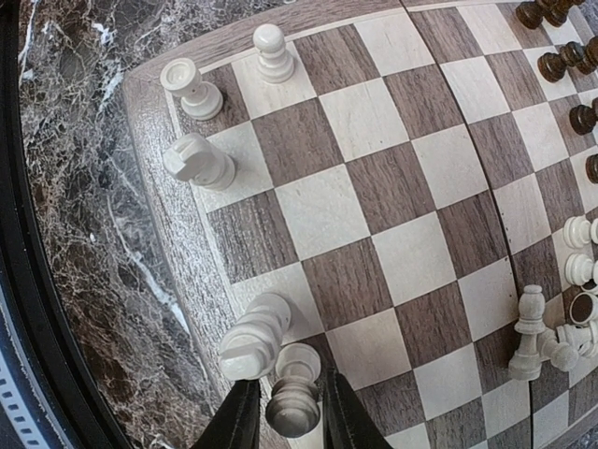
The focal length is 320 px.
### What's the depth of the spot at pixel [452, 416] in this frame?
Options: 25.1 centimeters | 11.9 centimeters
11.9 centimeters

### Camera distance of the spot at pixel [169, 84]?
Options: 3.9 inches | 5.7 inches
3.9 inches

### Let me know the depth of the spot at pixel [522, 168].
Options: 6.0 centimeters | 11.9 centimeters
11.9 centimeters

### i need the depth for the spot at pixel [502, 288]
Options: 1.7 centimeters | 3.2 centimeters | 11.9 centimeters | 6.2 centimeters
11.9 centimeters

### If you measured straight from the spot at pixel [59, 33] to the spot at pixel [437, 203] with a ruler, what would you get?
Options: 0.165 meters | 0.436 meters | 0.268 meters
0.268 meters

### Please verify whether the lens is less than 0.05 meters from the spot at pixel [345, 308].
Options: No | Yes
No

